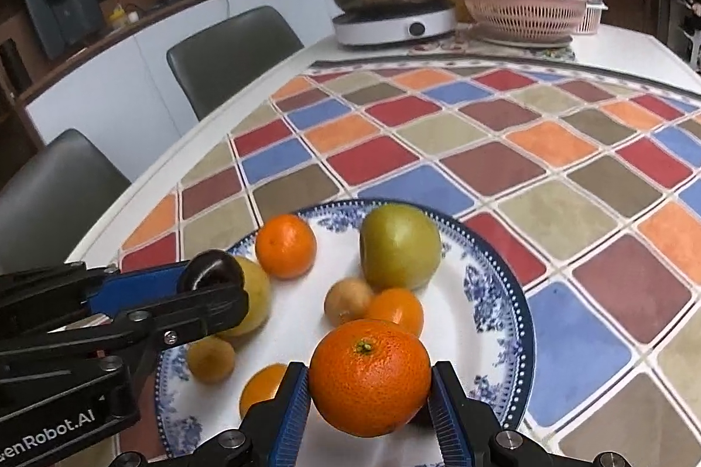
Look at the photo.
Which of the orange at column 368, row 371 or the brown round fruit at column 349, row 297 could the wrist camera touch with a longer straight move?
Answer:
the brown round fruit
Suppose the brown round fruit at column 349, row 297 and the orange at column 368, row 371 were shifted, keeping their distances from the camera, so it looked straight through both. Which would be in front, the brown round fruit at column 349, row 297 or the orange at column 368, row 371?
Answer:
the orange
